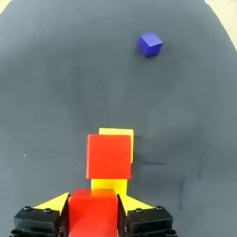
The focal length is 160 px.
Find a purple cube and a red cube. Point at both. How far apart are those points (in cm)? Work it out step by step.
Purple cube: at (150, 44), depth ≈ 22.4 cm
Red cube: at (110, 157), depth ≈ 10.6 cm
Difference across the image ≈ 18.6 cm
Depth difference = 22.4 - 10.6 = 11.8 cm
Distance = sqrt(difference across the image^2 + depth difference^2) = sqrt(18.6^2 + 11.8^2) = 22.0 cm
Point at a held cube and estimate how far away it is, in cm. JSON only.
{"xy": [92, 216], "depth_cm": 8.9}
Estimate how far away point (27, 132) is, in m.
0.237
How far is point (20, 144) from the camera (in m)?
0.234
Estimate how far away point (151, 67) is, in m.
0.246
